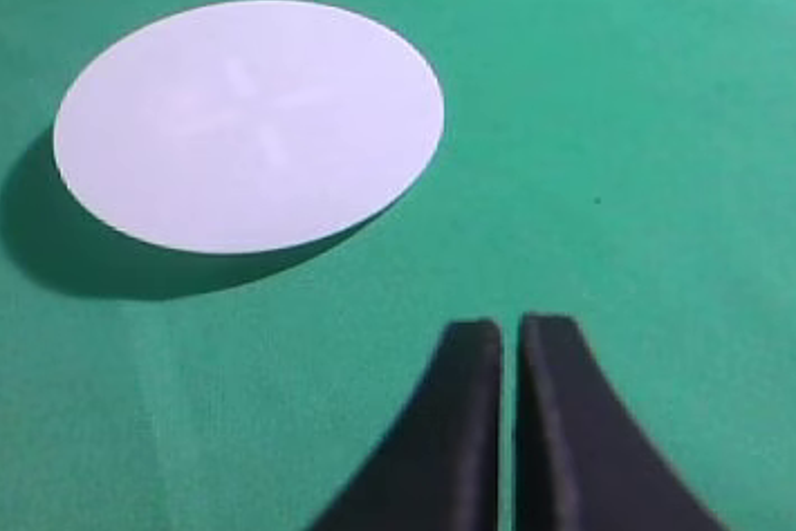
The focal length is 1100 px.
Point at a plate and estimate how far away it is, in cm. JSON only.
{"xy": [250, 124], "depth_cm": 34.1}
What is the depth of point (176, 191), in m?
0.318
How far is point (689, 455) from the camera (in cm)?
24.7
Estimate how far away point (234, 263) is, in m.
0.305
